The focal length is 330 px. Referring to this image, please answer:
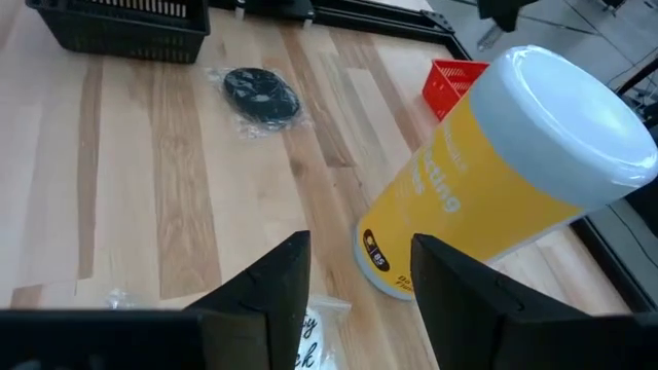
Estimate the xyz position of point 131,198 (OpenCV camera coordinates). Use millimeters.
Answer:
(-170, 11, 284)

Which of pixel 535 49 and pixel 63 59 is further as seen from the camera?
pixel 63 59

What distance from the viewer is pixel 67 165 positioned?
28.0cm

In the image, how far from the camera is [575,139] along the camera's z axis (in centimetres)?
16.0

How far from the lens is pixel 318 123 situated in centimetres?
41.7

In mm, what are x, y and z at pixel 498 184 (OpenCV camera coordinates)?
(96, -1, 189)

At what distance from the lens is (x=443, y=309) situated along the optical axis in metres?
0.081

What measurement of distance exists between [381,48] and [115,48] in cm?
40.1

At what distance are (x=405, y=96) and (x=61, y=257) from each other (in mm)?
464

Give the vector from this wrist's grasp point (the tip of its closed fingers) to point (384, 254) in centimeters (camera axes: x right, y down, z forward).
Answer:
(3.7, 4.0, 17.8)

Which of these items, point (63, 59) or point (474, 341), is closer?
point (474, 341)

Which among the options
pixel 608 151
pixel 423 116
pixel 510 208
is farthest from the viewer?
pixel 423 116

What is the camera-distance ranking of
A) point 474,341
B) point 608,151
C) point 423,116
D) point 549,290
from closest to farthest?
1. point 474,341
2. point 608,151
3. point 549,290
4. point 423,116

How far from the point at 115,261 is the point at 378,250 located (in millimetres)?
211

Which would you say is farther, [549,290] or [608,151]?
[549,290]

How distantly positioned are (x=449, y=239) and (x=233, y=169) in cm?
21.6

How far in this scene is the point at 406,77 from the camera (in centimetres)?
55.2

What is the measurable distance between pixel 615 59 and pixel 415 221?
5356 mm

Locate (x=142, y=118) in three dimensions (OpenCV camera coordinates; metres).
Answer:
(-0.187, -0.068, 0.332)

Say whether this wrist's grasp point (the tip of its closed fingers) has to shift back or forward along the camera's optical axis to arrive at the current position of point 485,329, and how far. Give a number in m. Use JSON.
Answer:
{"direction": "back", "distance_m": 0.046}

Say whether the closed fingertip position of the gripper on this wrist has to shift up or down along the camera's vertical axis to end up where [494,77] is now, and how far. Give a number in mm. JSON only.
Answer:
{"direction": "up", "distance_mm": 80}

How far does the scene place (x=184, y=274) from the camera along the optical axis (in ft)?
0.871

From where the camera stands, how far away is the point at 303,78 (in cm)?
45.6

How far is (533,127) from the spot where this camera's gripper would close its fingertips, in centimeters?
11.7

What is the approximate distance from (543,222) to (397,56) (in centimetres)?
46.2

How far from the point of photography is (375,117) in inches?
18.27

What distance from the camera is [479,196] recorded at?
0.657 feet
